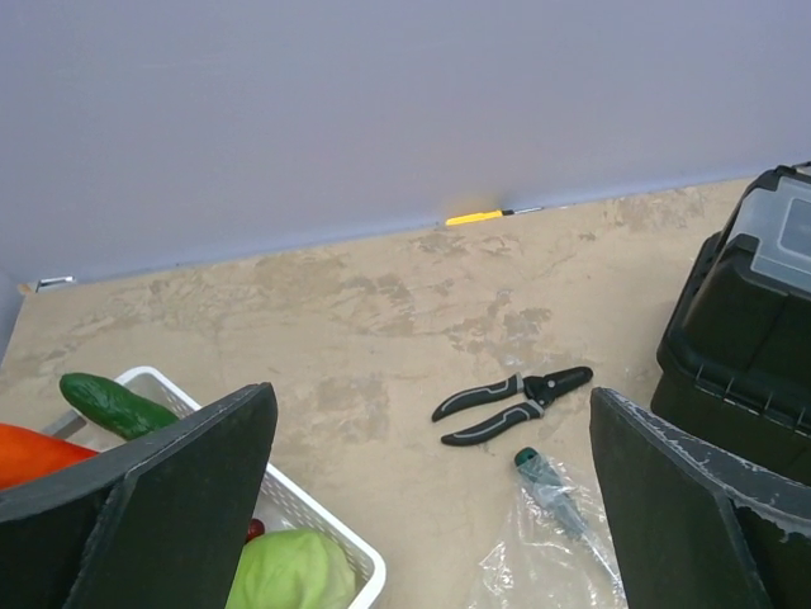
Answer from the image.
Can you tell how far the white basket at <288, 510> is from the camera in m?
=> I'd say 0.438 meters.
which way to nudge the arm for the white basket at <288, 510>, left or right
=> Easy: left.
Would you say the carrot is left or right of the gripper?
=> Hmm, left.
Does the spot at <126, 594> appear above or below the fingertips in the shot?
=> In the shot, the spot at <126, 594> is below the fingertips.
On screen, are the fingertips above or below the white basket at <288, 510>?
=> In the camera image, the fingertips are above the white basket at <288, 510>.
